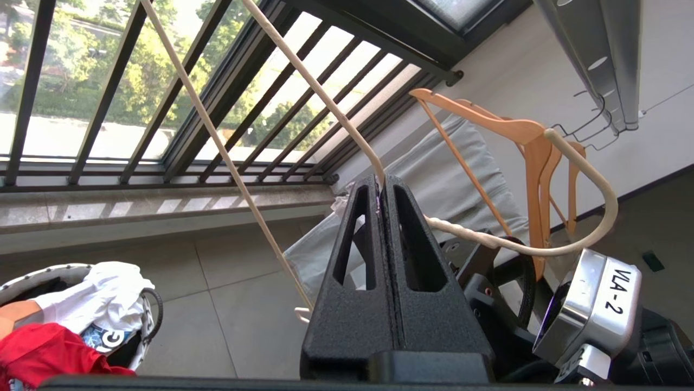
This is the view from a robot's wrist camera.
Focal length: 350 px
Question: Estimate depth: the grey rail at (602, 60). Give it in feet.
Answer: Around 1.3 feet

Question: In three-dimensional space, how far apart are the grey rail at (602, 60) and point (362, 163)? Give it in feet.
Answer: Around 4.5 feet

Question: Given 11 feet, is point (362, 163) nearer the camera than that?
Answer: Yes

